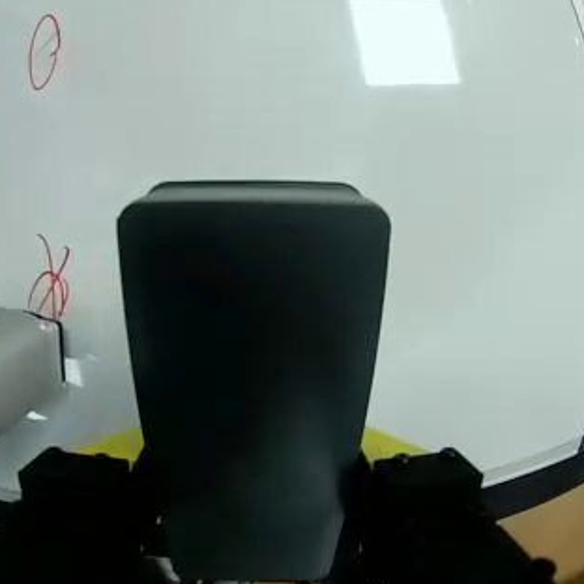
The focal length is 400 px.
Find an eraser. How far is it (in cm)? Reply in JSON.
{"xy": [255, 362], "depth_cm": 7.6}
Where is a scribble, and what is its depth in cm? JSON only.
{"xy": [51, 285], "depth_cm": 20.6}
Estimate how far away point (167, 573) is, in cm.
82.5
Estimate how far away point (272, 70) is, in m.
0.173
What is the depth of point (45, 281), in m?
0.206
